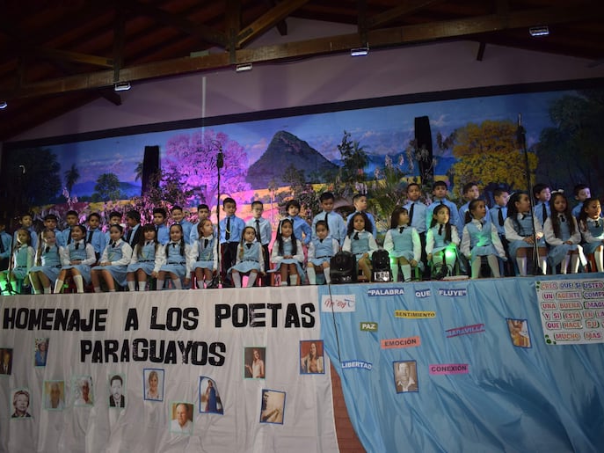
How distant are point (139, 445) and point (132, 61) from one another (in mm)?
7490

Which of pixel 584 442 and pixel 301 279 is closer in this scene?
pixel 584 442

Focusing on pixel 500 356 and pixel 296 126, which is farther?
pixel 296 126

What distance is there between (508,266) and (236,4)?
496 cm

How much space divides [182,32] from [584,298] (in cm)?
830

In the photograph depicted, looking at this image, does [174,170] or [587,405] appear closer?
[587,405]

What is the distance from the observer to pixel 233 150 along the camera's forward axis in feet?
30.9

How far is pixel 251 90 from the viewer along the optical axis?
9704 millimetres

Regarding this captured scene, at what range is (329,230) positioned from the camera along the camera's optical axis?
254 inches

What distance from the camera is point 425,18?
8.66 meters

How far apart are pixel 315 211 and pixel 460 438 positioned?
5.25 m

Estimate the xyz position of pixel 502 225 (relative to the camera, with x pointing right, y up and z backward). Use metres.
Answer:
(2.52, 0.01, -6.34)

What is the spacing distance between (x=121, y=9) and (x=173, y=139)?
2.87 m

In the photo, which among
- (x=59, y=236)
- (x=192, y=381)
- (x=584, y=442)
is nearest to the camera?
(x=584, y=442)

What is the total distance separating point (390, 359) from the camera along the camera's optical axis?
4.32 metres

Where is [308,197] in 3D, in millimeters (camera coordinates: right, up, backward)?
(108, 516, -8889)

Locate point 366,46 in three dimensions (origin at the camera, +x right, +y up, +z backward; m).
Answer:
(0.79, 2.24, -6.21)

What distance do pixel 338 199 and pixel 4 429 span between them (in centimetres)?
584

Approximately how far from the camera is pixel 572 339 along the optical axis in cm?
410

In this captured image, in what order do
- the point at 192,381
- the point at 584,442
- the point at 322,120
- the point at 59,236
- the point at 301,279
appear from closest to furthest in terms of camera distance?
the point at 584,442, the point at 192,381, the point at 301,279, the point at 59,236, the point at 322,120

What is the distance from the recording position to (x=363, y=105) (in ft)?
29.7

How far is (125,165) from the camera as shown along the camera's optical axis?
983cm

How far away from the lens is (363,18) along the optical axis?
6.27 m
